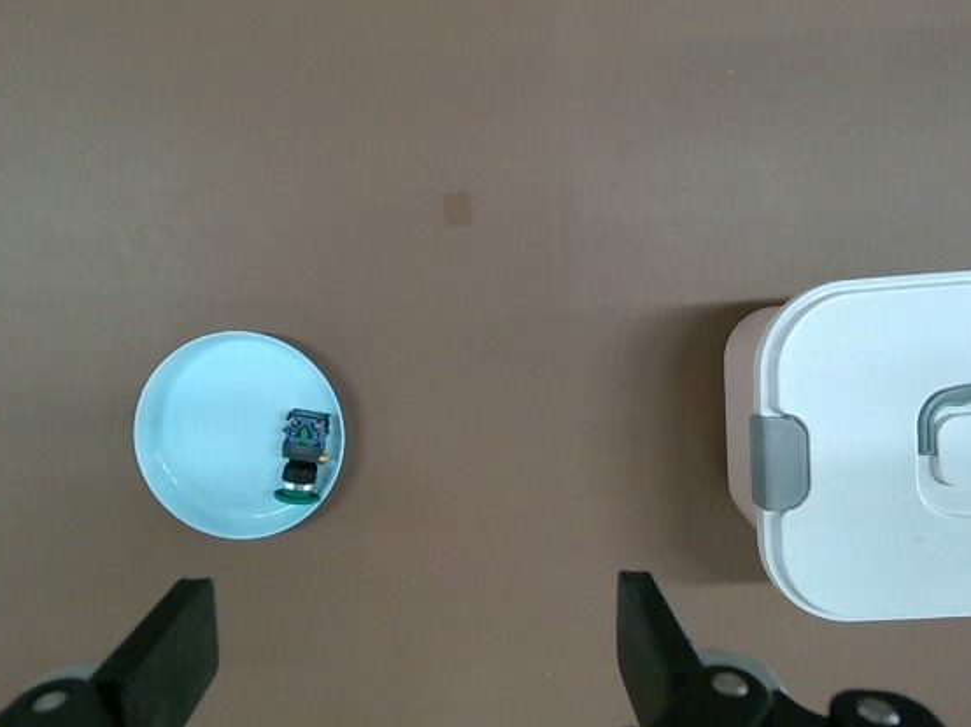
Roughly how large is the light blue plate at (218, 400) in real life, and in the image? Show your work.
Physical size ≈ 18.6 cm
Edge pixels: (144, 388), (334, 482)
Size in the image = √((334 - 144)² + (482 - 388)²) = 212 px
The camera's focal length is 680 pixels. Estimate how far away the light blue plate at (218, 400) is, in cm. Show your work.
Distance from the camera = focal length · physical size / size in the image = 680 · 18.6 / 212 = 59.7 cm
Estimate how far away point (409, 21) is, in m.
0.58
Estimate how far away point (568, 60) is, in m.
0.58
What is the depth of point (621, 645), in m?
0.15
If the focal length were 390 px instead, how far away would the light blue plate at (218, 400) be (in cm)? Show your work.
Distance from the camera = focal length · physical size / size in the image = 390 · 18.6 / 212 = 34.2 cm
